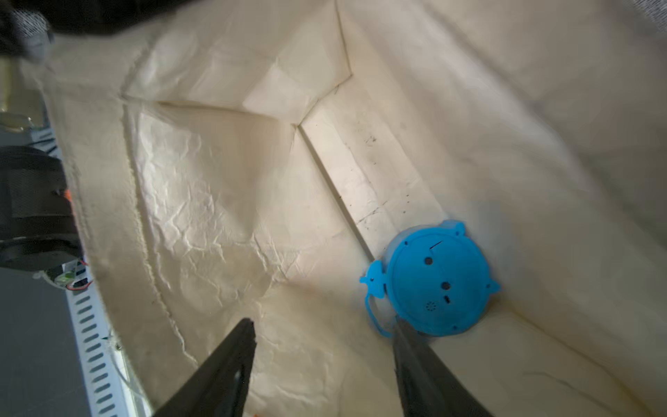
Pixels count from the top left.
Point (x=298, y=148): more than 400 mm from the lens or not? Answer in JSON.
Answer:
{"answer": false}
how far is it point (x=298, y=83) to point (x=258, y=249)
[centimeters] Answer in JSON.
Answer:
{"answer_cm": 15.2}
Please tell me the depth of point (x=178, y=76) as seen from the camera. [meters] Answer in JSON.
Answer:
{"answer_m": 0.127}
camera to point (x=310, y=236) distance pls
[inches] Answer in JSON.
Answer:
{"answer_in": 11.1}
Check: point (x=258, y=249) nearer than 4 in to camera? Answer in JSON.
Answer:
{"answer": false}
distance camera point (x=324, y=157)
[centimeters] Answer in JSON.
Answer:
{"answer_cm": 28.2}
